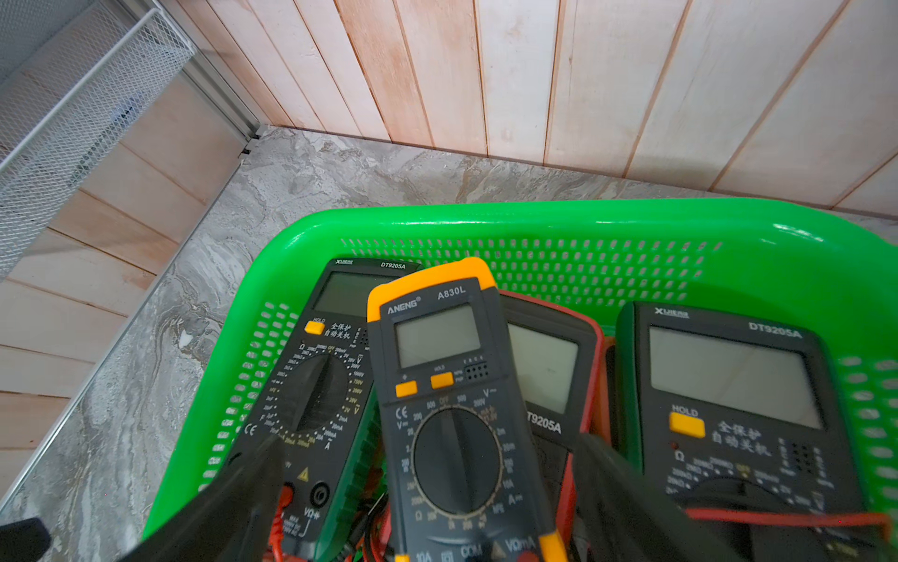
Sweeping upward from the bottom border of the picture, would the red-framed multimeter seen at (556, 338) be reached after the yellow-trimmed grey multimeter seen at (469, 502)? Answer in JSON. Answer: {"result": "yes"}
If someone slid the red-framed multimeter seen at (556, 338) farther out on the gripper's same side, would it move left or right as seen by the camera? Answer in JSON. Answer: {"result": "right"}
